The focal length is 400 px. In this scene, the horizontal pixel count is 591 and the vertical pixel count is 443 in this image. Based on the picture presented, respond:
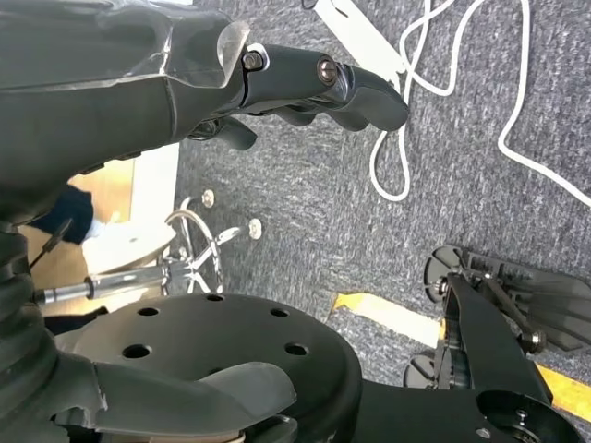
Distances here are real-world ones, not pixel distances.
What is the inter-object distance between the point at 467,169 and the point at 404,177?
0.09 m

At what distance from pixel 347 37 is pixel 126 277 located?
1.940 ft

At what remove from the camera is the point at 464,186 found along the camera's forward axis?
49.7cm

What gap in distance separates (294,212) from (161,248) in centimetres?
33.4

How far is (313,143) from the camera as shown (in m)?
0.67

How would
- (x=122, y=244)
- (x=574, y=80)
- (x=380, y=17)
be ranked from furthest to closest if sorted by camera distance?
(x=122, y=244)
(x=380, y=17)
(x=574, y=80)

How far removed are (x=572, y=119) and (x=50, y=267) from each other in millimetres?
830

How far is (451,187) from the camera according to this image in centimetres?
50.9

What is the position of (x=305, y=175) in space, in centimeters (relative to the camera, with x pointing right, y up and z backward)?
(1.7, 7.8, -68.4)

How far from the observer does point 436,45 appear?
505 millimetres

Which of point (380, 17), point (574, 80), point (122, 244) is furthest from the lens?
point (122, 244)

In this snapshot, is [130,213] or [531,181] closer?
[531,181]

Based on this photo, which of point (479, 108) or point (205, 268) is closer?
point (479, 108)

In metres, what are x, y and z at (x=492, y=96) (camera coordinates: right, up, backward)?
(0.231, 0.147, -0.465)

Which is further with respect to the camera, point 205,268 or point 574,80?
point 205,268

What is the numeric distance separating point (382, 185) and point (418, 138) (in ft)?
0.27

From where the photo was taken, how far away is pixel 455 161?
0.50 m

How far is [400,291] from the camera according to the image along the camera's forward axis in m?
0.57

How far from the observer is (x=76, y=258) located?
760mm

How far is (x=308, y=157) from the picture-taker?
0.68 metres

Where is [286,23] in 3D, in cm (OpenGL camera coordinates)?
(-1.5, 33.5, -67.6)

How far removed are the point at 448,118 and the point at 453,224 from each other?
13.5 centimetres

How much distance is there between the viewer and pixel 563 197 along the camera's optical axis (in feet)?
1.39
